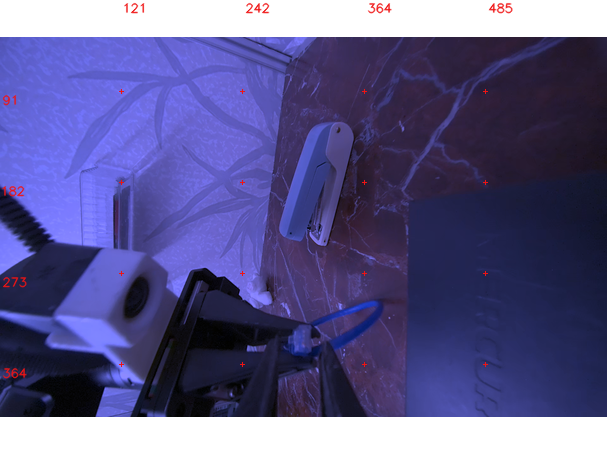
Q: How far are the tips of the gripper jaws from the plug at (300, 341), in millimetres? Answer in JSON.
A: {"estimate_mm": 36}
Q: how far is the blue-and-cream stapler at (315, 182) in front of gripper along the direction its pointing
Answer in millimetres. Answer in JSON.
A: {"estimate_mm": 203}
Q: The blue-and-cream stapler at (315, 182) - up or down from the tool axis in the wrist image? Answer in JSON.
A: {"estimate": "up"}
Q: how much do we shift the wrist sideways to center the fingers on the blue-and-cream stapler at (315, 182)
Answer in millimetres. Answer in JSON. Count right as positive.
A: {"right_mm": 28}
